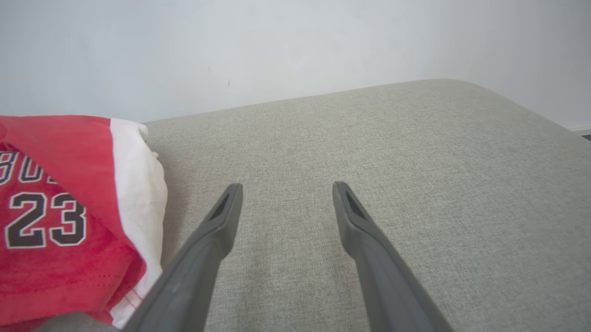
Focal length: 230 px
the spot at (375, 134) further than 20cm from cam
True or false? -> True
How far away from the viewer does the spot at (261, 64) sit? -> 47.5cm
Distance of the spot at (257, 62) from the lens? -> 47.1cm
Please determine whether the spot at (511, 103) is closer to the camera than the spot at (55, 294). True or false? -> False
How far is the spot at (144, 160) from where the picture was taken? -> 15.8cm
